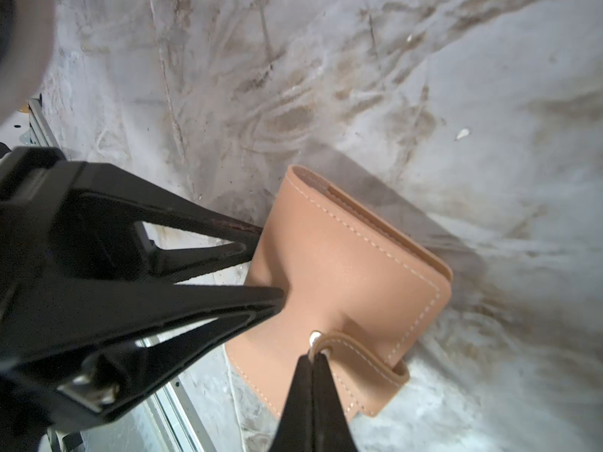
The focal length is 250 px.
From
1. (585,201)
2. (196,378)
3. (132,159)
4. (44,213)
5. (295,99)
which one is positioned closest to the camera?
(585,201)

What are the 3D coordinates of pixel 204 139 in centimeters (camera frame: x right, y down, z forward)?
(-6.2, -5.2, 16.5)

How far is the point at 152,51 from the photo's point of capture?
0.189 meters

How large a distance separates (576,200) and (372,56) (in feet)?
0.254

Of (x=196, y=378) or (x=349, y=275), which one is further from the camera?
(x=196, y=378)

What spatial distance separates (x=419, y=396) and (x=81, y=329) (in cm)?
11.5

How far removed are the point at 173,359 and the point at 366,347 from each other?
0.251 feet

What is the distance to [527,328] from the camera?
0.076 m

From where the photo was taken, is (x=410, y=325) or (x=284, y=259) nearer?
(x=410, y=325)

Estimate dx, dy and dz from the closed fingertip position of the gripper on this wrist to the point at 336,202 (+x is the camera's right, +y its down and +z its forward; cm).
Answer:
(0.8, -5.8, 0.1)

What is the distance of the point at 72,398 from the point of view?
0.082m

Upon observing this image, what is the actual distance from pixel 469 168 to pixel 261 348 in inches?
4.55

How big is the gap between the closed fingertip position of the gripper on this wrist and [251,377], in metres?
0.058

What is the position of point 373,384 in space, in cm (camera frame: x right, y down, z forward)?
(2.7, 5.4, 9.2)

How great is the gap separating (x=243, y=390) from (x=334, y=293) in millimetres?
122

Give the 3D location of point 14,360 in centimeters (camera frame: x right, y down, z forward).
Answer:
(-6.8, 3.0, 6.4)

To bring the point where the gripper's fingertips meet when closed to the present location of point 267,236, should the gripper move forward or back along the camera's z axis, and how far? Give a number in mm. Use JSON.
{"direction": "forward", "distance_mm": 22}

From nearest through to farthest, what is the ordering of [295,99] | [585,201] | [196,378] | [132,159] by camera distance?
1. [585,201]
2. [295,99]
3. [196,378]
4. [132,159]

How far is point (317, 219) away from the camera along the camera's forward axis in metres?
0.098

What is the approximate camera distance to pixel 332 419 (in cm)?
6.5

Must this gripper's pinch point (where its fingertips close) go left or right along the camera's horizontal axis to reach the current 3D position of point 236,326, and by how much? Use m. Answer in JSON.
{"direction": "left", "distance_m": 0.032}

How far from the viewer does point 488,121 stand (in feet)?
0.247

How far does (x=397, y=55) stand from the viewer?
89 mm

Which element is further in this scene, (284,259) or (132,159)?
(132,159)

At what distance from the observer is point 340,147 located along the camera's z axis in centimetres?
10.7

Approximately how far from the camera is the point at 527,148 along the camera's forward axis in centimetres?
7.1

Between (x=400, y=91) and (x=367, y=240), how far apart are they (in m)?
0.052
